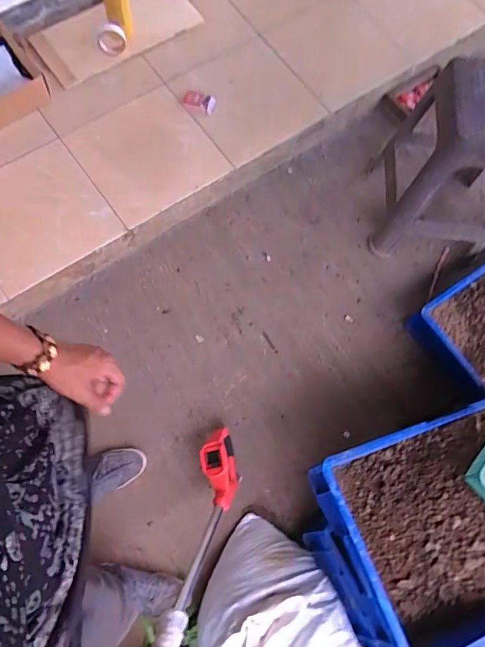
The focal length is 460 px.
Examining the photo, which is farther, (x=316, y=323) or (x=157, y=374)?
(x=316, y=323)

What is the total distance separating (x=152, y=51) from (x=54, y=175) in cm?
57.7

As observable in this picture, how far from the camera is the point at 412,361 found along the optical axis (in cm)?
145.7

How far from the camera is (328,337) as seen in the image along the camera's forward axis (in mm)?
1509

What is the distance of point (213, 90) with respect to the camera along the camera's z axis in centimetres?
170.0

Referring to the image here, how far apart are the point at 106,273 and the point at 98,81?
26.71 inches

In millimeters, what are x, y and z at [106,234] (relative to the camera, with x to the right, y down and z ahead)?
(-426, -270, 1464)

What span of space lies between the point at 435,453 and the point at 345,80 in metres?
1.37

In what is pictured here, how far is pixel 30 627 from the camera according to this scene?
1.220 ft

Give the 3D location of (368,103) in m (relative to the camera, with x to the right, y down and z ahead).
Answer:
(0.462, -0.797, 1.796)

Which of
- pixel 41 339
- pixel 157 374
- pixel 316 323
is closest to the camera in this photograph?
pixel 41 339

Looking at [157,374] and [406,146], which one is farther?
[406,146]

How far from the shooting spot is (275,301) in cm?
153.3

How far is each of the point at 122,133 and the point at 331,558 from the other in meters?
1.42

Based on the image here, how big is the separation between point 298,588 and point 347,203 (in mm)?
1276

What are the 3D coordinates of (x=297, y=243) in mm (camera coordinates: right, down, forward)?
(186, -263, 1599)

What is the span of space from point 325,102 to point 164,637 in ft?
5.56

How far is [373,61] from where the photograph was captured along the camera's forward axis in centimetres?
180.5

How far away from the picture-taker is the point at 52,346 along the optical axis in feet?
1.71

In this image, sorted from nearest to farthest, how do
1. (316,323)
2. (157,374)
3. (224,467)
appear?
(224,467) < (157,374) < (316,323)

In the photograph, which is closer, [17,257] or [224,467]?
[224,467]

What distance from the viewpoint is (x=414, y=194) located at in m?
1.47

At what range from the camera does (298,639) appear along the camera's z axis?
99.5cm
